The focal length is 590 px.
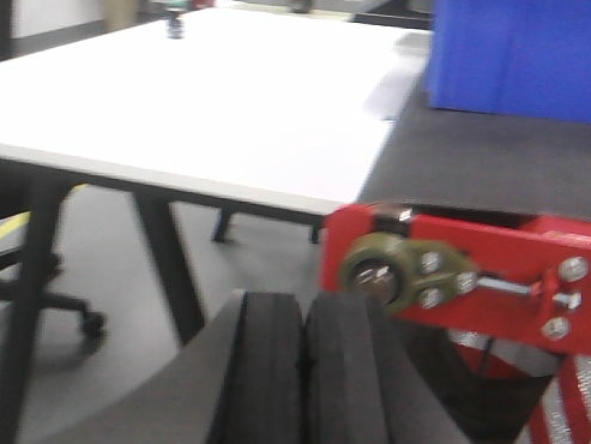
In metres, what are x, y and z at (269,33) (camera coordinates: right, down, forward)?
(-0.059, -0.421, 1.311)

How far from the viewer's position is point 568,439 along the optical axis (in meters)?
1.032

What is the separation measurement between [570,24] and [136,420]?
760mm

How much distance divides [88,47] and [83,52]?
51 mm

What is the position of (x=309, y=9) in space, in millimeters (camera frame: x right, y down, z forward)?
(37, -556, 1534)

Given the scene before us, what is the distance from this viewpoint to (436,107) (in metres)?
0.800

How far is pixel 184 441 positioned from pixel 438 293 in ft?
1.280

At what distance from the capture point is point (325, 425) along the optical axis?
0.269 feet

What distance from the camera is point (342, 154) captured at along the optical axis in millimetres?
679

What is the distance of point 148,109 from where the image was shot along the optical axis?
82.3 cm

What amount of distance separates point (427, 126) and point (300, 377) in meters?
0.675

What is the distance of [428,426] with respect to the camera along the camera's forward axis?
82 mm

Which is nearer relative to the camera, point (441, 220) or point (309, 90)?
point (441, 220)

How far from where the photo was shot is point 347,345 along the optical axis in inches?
3.97

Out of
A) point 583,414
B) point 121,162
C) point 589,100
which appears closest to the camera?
point 121,162

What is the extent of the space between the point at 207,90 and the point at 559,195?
1.798ft

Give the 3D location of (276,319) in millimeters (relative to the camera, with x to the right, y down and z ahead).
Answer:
(-4, 18, 110)

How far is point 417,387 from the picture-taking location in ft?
0.304

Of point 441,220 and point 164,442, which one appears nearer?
point 164,442

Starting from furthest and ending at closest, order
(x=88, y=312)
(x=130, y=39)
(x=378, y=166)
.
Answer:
1. (x=88, y=312)
2. (x=130, y=39)
3. (x=378, y=166)

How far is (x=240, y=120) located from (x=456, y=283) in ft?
1.436

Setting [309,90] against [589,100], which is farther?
[309,90]

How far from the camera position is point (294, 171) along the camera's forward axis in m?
0.645
